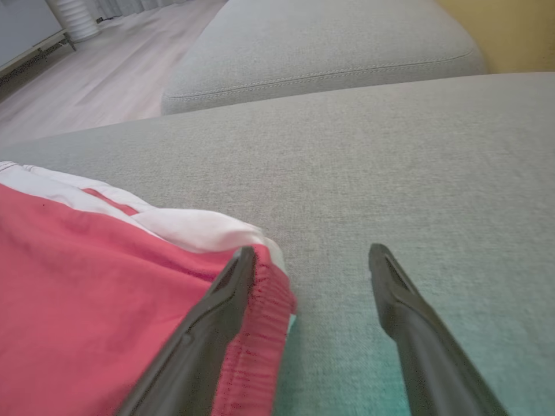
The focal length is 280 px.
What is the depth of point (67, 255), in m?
0.156
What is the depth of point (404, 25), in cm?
46.1
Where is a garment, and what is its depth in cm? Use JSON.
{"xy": [79, 267], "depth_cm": 15.1}
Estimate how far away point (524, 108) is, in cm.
23.3
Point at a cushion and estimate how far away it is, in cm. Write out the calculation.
Pixel: (280, 48)
Endpoints: (182, 59), (458, 23)
Size in pixels = sqrt((458 - 182)^2 + (59 - 23)^2) = 278 px
True size: about 49.1 cm
Depth = focal length * true size / size in pixels = 280 * 49.1 / 278 = 49.5 cm
